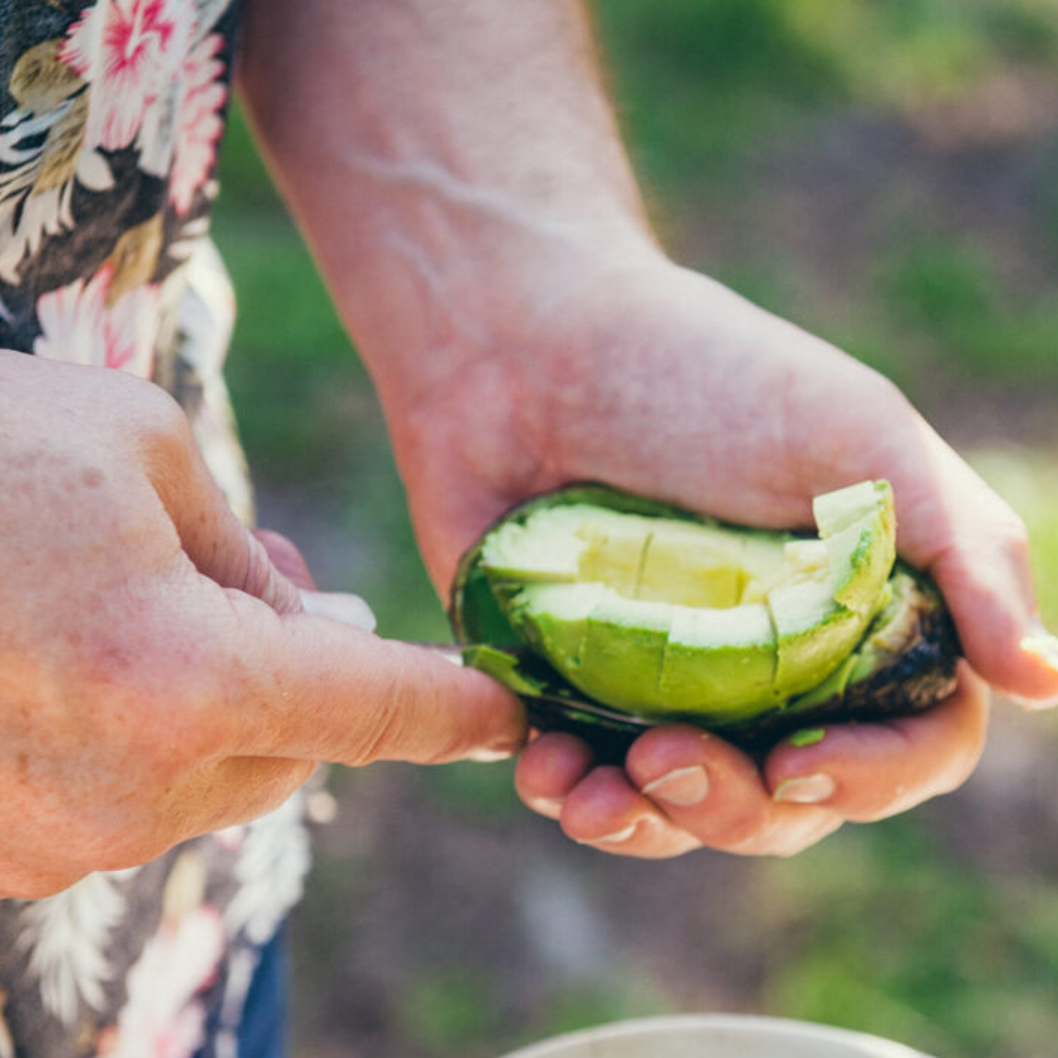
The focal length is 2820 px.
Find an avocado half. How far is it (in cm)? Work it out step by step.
Position in the image: (700, 617)
Edges: (449, 604), (956, 632)
Apparent size = √((956 − 449)² + (632 − 604)²) = 508 px
Real size ≈ 10.5 cm
Distance = focal length × real size ÷ apparent size = 2820 × 10.5 ÷ 508 = 58.3 cm
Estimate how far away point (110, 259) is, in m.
0.55
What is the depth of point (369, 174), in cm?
62.6
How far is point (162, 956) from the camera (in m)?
0.60
